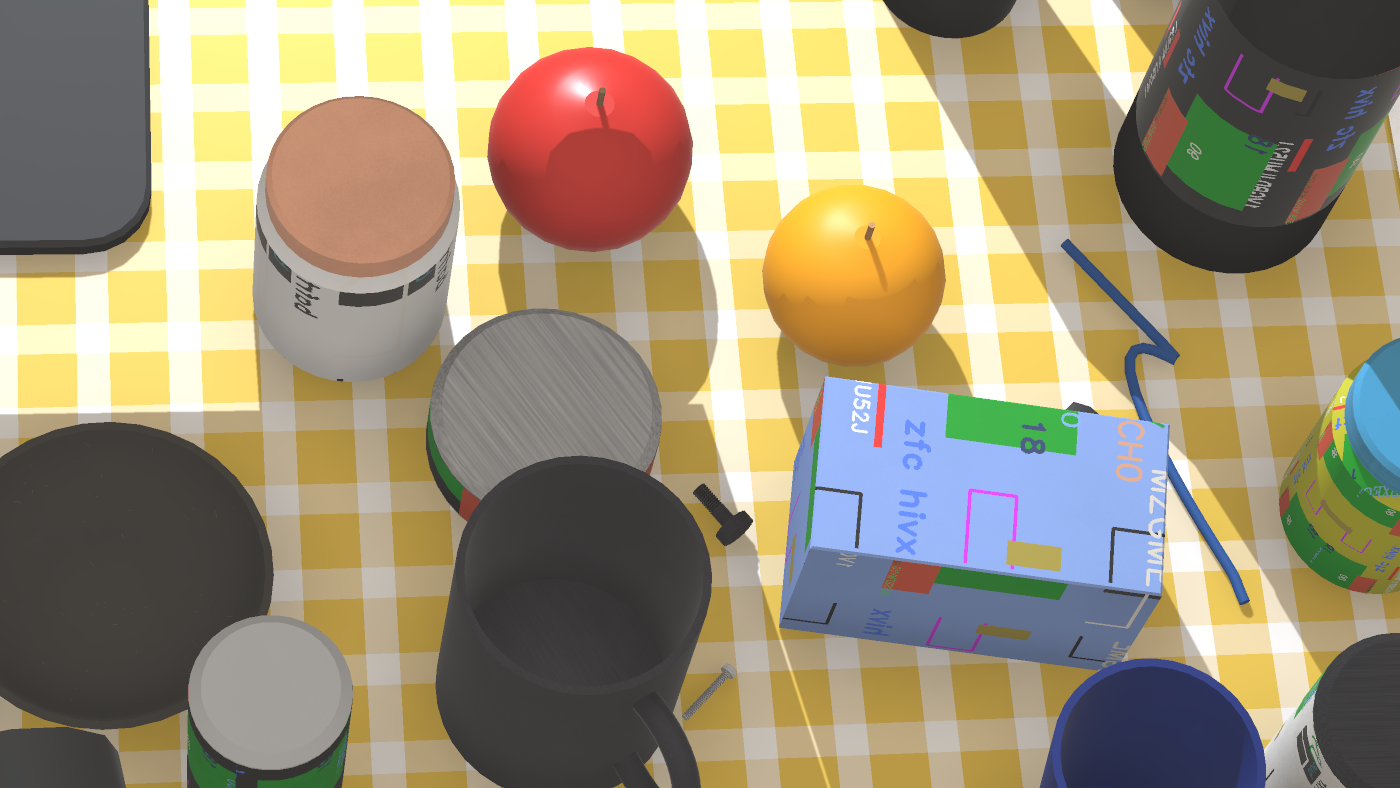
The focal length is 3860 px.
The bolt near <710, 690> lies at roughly 1.4 m from the camera.
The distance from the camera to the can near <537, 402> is 1.4 m.
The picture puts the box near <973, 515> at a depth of 1.4 m.
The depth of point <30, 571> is 1.4 m.
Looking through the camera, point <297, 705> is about 1.2 m away.
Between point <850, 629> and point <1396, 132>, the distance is 1.0 m.
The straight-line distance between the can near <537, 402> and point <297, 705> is 0.2 m.
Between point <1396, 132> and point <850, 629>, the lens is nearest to point <850, 629>.
